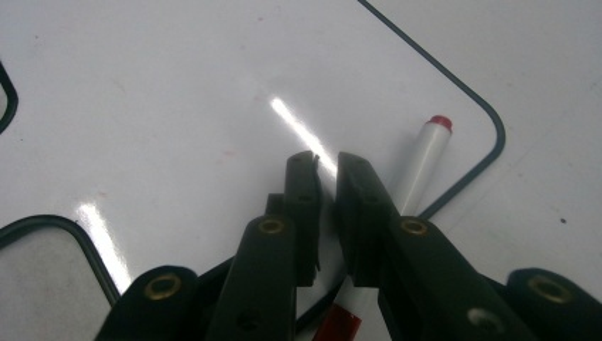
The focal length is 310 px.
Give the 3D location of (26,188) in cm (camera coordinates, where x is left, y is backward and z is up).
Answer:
(9.7, -10.8, -0.6)

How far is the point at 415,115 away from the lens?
5.12 inches

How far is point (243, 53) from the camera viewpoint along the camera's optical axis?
13.8 cm

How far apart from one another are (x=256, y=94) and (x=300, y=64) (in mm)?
25

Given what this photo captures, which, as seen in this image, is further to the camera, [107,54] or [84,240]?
[107,54]

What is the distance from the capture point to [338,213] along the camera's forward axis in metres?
0.10

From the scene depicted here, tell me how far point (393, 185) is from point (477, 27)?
0.370 ft

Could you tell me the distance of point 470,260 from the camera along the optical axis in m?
0.11

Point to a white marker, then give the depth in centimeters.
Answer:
[418,166], 10.6 centimeters

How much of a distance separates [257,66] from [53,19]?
3.84 inches

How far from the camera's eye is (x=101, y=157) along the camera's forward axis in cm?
11.4

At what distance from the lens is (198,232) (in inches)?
4.15

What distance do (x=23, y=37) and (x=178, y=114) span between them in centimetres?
8.2

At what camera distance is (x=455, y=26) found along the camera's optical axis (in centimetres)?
16.0

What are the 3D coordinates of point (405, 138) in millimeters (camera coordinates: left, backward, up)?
(-43, -125, 13)

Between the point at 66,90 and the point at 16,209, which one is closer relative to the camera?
the point at 16,209

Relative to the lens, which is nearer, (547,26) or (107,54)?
(107,54)

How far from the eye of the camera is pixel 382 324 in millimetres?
94
